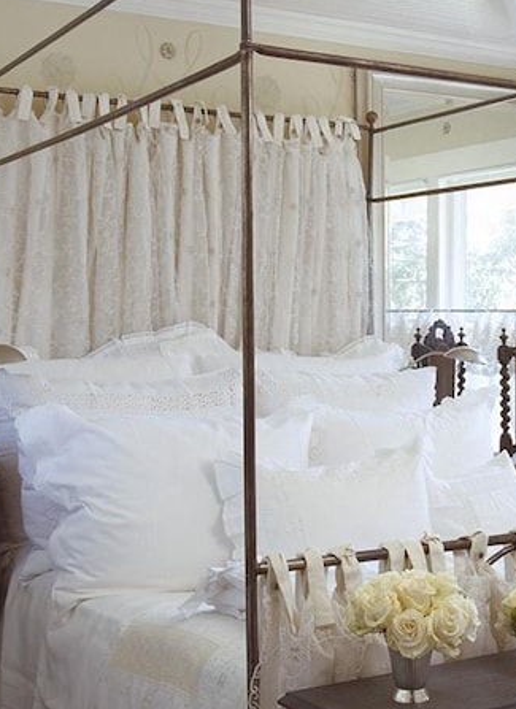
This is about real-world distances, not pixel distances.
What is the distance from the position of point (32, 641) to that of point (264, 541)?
0.80 metres

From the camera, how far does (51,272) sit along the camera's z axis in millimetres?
4073

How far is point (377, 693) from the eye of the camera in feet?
7.05

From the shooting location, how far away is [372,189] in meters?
4.74

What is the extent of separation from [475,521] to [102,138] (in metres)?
1.79

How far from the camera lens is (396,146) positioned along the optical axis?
4797mm

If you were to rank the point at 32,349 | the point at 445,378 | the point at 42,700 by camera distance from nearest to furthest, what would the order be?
1. the point at 42,700
2. the point at 32,349
3. the point at 445,378

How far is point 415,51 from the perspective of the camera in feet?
15.9

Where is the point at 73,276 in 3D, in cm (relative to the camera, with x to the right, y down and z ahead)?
(-60, -25, 410)

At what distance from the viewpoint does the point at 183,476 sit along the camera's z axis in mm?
3213

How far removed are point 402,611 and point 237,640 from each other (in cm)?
57

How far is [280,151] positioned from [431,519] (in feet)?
5.47

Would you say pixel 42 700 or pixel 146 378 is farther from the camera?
pixel 146 378

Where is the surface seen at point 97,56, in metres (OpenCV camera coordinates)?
(-0.53, -0.99, 4.23)

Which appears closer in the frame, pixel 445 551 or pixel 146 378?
pixel 445 551

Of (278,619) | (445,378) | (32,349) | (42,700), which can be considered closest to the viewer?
(278,619)

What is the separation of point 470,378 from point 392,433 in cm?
132

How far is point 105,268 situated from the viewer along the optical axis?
4.16 m

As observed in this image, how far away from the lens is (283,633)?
2236 millimetres

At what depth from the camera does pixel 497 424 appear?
491cm

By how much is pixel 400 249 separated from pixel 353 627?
2894 mm

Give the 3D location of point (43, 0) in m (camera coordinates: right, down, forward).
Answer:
(-0.69, -1.14, 4.12)

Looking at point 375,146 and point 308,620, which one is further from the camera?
point 375,146
